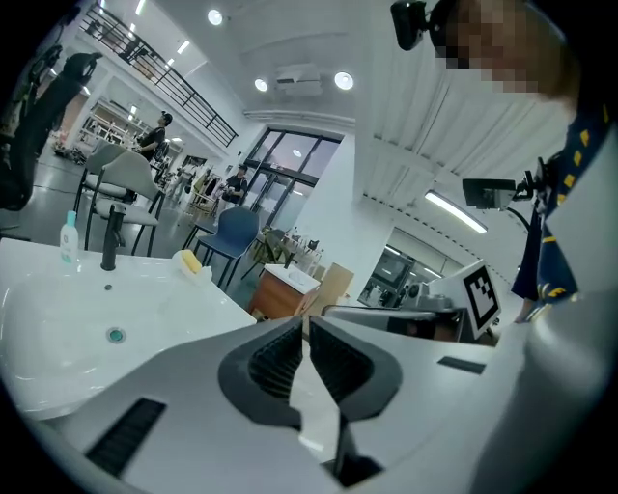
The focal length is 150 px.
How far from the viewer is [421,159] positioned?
153.0 centimetres

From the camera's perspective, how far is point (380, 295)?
3.478 meters

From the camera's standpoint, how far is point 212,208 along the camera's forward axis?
4.083 meters

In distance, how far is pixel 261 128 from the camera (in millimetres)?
4684

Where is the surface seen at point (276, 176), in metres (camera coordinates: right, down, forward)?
(-1.078, -2.364, 4.612)

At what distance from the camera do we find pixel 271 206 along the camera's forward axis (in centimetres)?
453.2

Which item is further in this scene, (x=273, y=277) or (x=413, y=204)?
(x=413, y=204)

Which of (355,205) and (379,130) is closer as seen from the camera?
(379,130)

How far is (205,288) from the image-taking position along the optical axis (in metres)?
0.449

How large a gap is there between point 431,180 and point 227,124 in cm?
678.7

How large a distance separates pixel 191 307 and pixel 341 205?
12.311 feet

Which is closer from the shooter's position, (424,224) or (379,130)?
(379,130)

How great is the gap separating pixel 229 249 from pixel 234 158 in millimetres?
5379

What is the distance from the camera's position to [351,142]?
3.771m

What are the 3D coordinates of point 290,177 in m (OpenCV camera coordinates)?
(-0.597, -2.243, 4.481)

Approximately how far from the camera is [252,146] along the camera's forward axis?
190.68 inches

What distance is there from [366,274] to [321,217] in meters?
1.836

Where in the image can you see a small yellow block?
(190, 262)
